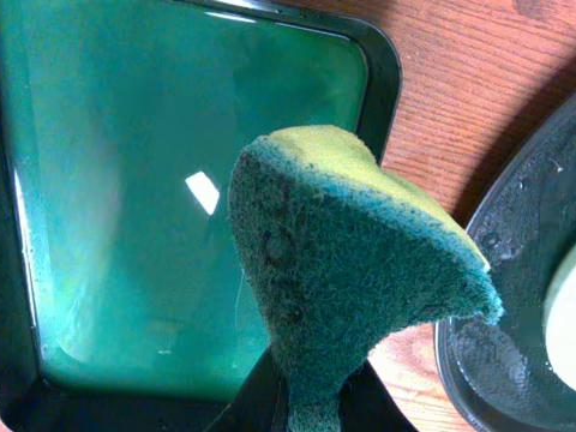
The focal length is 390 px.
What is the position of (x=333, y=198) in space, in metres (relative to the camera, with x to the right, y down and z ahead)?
(0.007, -0.003, 0.062)

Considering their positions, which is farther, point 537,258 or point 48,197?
point 537,258

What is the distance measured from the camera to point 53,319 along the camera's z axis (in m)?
0.25

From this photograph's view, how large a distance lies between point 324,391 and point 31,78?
19.9cm

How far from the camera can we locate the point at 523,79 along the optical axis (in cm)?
19.7

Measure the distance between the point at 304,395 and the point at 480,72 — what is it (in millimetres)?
190

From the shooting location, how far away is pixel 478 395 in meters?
0.29

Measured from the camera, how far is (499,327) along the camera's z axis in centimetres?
26.5

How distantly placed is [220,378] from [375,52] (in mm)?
236

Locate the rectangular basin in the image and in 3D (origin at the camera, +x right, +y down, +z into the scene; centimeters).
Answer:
(131, 180), at (-8.4, -1.9, 21.5)

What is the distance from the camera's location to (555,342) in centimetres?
26.3

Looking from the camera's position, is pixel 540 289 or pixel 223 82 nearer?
pixel 223 82

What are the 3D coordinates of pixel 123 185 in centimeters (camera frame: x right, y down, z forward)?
(-8.9, -1.7, 21.6)

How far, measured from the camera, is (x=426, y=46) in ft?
0.62

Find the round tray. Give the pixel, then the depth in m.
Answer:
(520, 204), 0.224 m

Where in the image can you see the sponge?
(346,257)

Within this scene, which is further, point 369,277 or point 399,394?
point 399,394

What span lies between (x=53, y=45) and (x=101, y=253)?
11.2cm

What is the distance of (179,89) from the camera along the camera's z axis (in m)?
0.20

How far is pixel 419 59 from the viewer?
0.19 m
